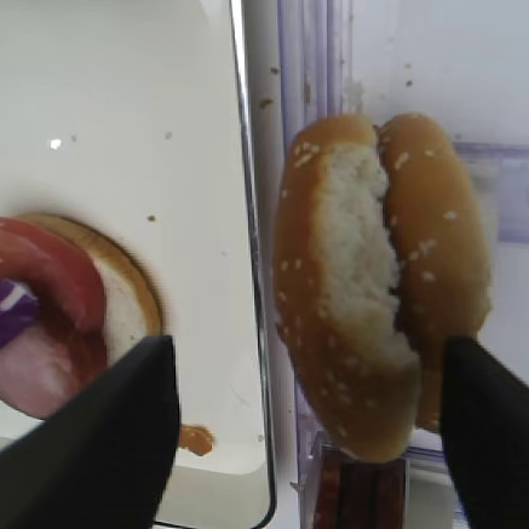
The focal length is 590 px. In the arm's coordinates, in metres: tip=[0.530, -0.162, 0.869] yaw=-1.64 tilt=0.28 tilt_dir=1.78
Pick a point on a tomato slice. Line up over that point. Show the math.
Tomato slice: pixel (15, 249)
Spot straight below the gripper: (316, 367)
Gap right in the image ≈ -0.127 m
Gap up in the image ≈ -0.023 m (as if seen from straight overhead; perspective puts the point's pixel above the landing spot)
Image right, in the arm's axes = (cos(yaw), sin(yaw)) = (cos(-1.64), sin(-1.64)) = (-0.069, -0.998)
Image up, in the arm's axes = (-sin(yaw), cos(yaw)) = (0.998, -0.069)
Move = gap right × image right + gap up × image up = -0.127 × (-0.069, -0.998) + (-0.023) × (0.998, -0.069) = (-0.014, 0.128) m
Target = tip + move = (0.530, -0.162) + (-0.014, 0.128) = (0.516, -0.034) m
Length of the move = √((-0.014)² + 0.128²) = 0.129 m
Lined up to begin with (within 0.02 m)? 0.129 ≥ 0.02, so no
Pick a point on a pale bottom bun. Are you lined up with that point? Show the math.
Pale bottom bun: pixel (133, 316)
Spot straight below the gripper: (316, 367)
Gap right in the image ≈ -0.092 m
Gap up in the image ≈ -0.053 m (as if seen from straight overhead; perspective puts the point's pixel above the landing spot)
Image right, in the arm's axes = (cos(yaw), sin(yaw)) = (cos(-1.64), sin(-1.64)) = (-0.069, -0.998)
Image up, in the arm's axes = (-sin(yaw), cos(yaw)) = (0.998, -0.069)
Move = gap right × image right + gap up × image up = -0.092 × (-0.069, -0.998) + (-0.053) × (0.998, -0.069) = (-0.047, 0.095) m
Target = tip + move = (0.530, -0.162) + (-0.047, 0.095) = (0.483, -0.067) m
Length of the move = √((-0.047)² + 0.095²) = 0.106 m
Lined up (within 0.02 m)? 0.106 ≥ 0.02, so no
